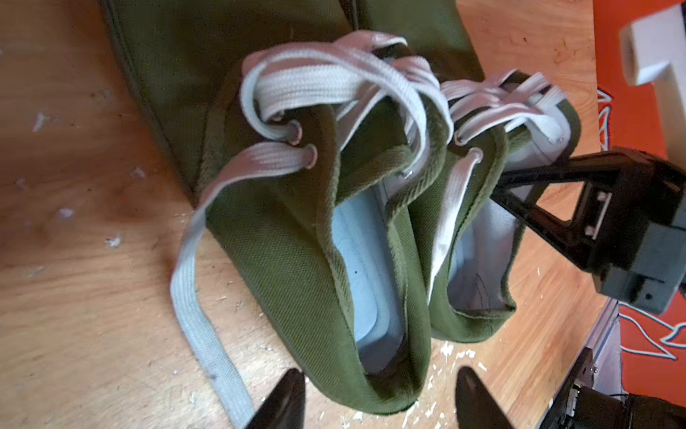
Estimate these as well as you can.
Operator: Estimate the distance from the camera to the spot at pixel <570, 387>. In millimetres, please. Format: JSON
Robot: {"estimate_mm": 441}
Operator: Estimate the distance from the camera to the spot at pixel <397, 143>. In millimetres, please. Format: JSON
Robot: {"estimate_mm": 110}
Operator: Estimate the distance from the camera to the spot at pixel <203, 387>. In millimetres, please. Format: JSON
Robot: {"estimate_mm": 164}
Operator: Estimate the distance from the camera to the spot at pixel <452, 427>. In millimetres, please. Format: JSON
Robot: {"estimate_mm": 282}
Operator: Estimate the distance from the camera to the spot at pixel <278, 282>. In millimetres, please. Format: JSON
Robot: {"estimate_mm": 136}
